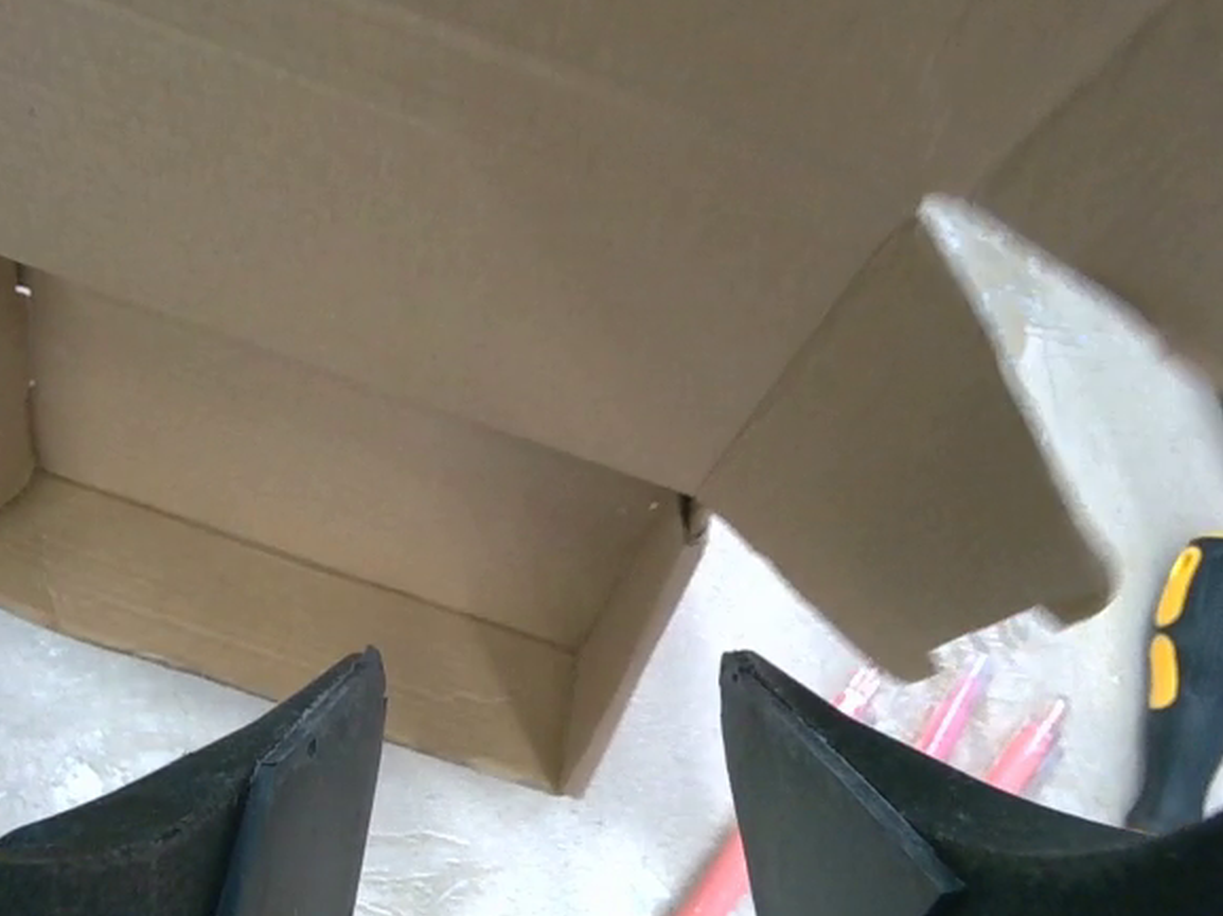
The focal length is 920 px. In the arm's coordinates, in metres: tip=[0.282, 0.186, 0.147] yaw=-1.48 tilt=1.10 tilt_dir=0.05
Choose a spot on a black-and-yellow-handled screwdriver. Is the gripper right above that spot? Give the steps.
Black-and-yellow-handled screwdriver: pixel (1213, 609)
Going straight down, the gripper lands at: (520, 690)
Error right in the picture ≈ 0.212 m
Error up in the picture ≈ 0.024 m
Picture right, in the arm's axes = (cos(yaw), sin(yaw)) = (cos(-1.48), sin(-1.48)) = (0.091, -0.996)
Picture up, in the arm's axes = (-sin(yaw), cos(yaw)) = (0.996, 0.091)
Move = error right × picture right + error up × picture up = 0.212 × (0.091, -0.996) + 0.024 × (0.996, 0.091) = (0.043, -0.209) m
Goal = tip + move = (0.282, 0.186) + (0.043, -0.209) = (0.325, -0.023) m
Distance to move = √(0.043² + (-0.209)²) = 0.213 m
Lined up (within 0.02 m)? 0.213 ≥ 0.02, so no
